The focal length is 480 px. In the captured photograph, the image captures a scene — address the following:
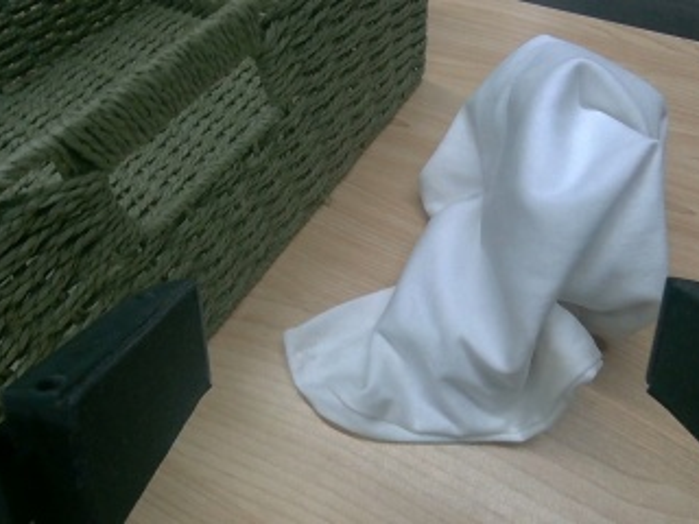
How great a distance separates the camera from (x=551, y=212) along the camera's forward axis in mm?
161

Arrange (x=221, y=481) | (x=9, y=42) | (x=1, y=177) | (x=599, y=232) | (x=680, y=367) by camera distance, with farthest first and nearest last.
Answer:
(x=9, y=42)
(x=221, y=481)
(x=599, y=232)
(x=1, y=177)
(x=680, y=367)

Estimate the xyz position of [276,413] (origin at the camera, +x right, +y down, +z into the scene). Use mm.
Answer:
(-31, 66, 210)

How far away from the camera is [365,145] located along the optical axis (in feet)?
0.968

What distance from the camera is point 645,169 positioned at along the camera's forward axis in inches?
6.26

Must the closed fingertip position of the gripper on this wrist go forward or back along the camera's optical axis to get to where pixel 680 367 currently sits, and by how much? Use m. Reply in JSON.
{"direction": "back", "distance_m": 0.035}

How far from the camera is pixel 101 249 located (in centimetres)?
16.5

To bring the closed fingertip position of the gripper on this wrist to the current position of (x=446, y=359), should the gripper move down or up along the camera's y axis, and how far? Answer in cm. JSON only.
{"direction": "down", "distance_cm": 3.2}

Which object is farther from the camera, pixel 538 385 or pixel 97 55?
pixel 97 55

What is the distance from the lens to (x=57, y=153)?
0.141 m

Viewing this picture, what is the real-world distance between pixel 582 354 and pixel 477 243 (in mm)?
65

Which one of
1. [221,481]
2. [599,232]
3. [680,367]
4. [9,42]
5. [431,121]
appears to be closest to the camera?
[680,367]

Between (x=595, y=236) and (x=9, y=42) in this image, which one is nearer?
(x=595, y=236)

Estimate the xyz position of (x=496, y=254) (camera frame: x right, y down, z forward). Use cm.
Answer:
(5.9, -0.3, 18.5)

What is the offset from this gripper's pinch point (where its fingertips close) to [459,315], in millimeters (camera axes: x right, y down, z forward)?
(27, 15, 77)

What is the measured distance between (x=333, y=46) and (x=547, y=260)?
0.145m

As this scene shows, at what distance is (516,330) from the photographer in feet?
0.557

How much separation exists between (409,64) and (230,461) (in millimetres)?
253

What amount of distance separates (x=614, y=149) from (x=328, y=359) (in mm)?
144

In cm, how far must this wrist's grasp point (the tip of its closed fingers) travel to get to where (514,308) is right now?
7.3

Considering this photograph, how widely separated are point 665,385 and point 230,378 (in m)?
0.181

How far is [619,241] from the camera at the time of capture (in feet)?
0.530

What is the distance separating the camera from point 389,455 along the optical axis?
19.6 centimetres

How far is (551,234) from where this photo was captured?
0.528 ft

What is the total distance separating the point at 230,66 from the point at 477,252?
12.4 centimetres

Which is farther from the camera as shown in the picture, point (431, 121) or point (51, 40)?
point (51, 40)

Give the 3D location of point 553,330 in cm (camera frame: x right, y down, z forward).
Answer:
(7.5, 2.5, 16.9)
